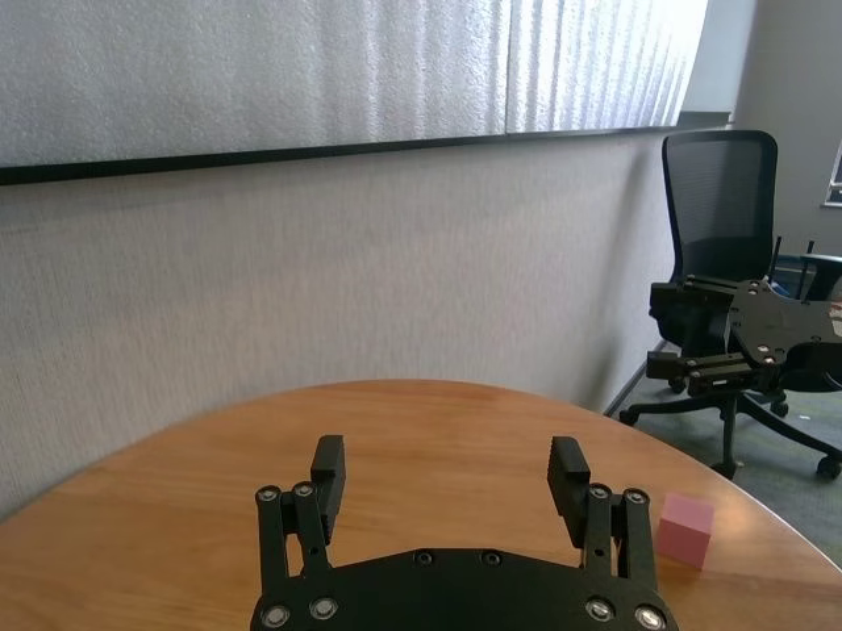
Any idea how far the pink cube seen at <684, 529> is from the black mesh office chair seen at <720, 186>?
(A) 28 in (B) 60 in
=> (B)
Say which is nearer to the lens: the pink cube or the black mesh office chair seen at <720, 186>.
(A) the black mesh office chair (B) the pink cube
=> (B)
